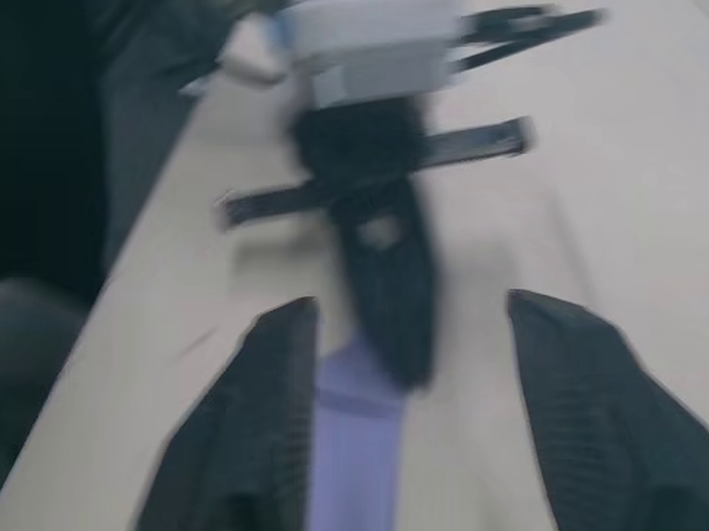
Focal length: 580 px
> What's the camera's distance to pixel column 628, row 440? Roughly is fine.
Roughly 62 millimeters.
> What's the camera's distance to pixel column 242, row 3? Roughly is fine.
Roughly 206 millimeters.
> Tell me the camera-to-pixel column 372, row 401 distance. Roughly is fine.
Roughly 185 millimeters.
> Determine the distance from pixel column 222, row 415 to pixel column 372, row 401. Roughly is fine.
Roughly 122 millimeters.
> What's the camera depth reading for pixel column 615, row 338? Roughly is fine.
Roughly 76 millimeters.
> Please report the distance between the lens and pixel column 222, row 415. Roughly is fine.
Roughly 68 millimeters.
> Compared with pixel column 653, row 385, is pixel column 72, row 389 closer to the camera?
No.
